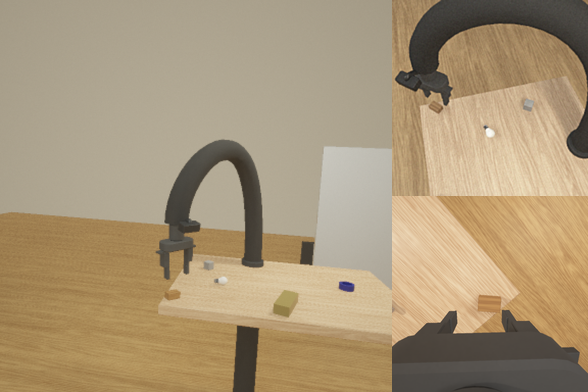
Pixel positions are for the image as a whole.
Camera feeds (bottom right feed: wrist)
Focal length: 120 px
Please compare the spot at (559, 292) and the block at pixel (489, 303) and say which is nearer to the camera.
the block at pixel (489, 303)
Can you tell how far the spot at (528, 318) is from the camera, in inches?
38.9 in
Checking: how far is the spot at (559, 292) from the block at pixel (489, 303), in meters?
0.943 m
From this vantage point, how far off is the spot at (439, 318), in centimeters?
21.8 cm
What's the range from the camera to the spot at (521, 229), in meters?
0.850 m
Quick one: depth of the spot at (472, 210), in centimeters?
81.6 cm
